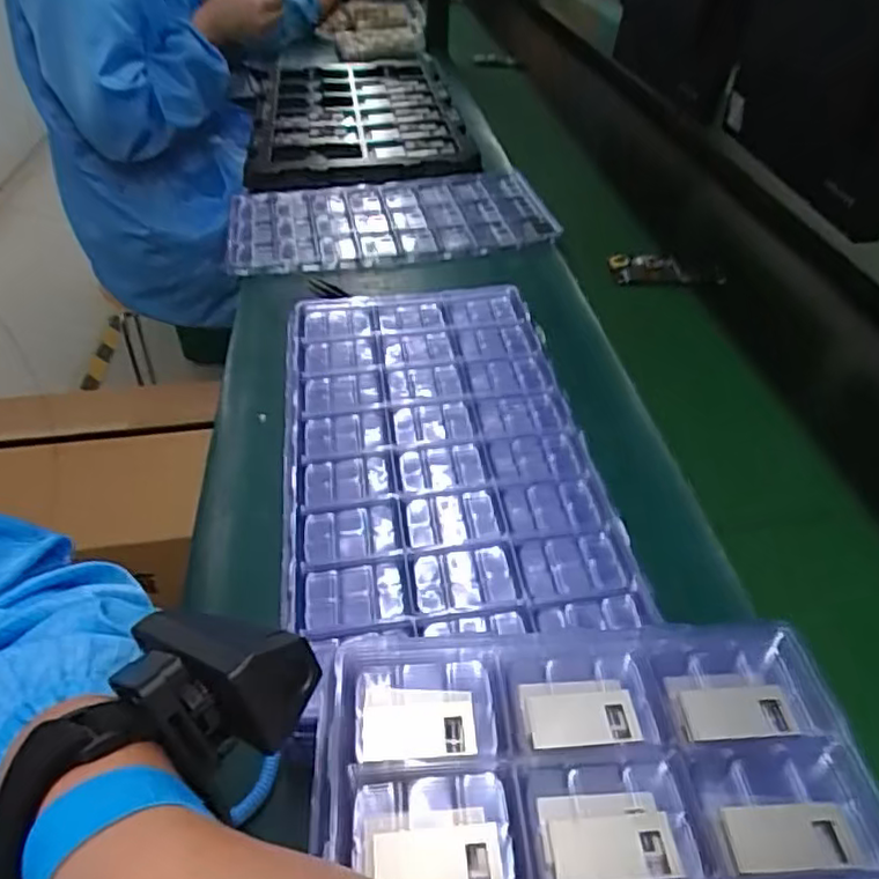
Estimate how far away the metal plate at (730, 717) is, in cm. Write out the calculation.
Edge pixels: (681, 715), (789, 708)
Real span ≈ 4.4 cm
Span in the image = √((789 - 681)² + (715 - 708)²) = 108 px
Focal length ≈ 710 px
Depth = focal length · real span / span in the image = 710 · 4.4 / 108 = 28.9 cm
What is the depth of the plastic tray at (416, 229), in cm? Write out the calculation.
Edge pixels: (228, 241), (551, 212)
Real span ≈ 40.0 cm
Span in the image = √((551 - 228)² + (241 - 212)²) = 324 px
Depth = focal length · real span / span in the image = 710 · 40.0 / 324 = 87.7 cm
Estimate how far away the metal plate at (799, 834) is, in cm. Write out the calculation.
Edge pixels: (726, 842), (853, 834)
Real span ≈ 4.6 cm
Span in the image = √((853 - 726)² + (842 - 834)²) = 127 px
Depth = focal length · real span / span in the image = 710 · 4.6 / 127 = 25.7 cm
